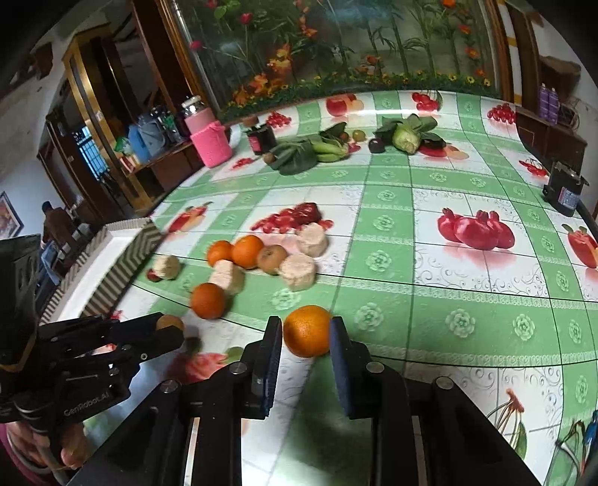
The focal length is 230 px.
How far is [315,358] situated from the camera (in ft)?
0.473

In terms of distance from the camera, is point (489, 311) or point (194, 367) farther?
point (194, 367)

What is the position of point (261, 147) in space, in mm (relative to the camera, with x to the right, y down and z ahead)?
(-84, -254, 443)

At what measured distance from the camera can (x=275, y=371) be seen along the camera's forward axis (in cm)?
8.9

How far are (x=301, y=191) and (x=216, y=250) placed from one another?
0.141 meters

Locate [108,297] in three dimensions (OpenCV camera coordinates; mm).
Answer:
(-259, 42, 228)

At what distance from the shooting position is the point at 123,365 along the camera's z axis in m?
0.098

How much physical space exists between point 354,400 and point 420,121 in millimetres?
419

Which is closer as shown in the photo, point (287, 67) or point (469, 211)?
point (469, 211)

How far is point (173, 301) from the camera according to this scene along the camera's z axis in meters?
0.219

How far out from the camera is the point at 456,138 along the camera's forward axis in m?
0.318

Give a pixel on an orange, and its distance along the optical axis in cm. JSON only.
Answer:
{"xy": [307, 331], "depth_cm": 12.9}

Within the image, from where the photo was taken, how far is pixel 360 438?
101 millimetres

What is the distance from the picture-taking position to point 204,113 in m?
0.412

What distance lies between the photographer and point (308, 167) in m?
0.335

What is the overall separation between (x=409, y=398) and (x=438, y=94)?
0.556m

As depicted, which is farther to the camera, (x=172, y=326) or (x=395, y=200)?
(x=395, y=200)

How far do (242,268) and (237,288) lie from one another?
0.094ft
